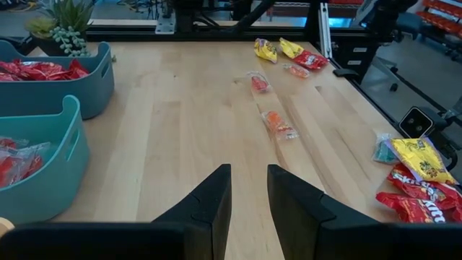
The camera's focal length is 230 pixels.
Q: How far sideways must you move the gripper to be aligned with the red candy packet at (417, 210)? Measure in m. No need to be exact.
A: 0.19 m right
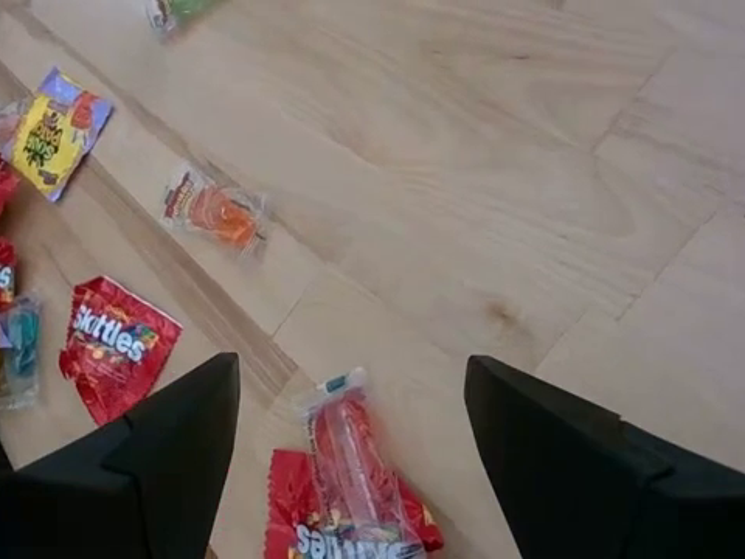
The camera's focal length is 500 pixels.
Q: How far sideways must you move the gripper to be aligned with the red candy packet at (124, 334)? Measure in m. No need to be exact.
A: 0.11 m left
